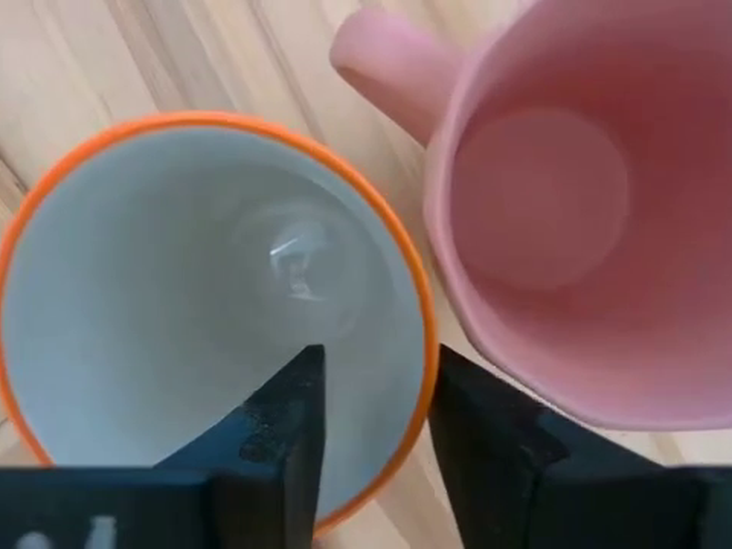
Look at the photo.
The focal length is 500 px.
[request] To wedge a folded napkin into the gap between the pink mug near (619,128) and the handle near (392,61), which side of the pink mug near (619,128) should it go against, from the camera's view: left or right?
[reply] left
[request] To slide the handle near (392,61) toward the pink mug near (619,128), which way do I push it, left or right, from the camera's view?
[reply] right
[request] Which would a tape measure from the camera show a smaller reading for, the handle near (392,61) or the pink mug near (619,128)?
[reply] the handle
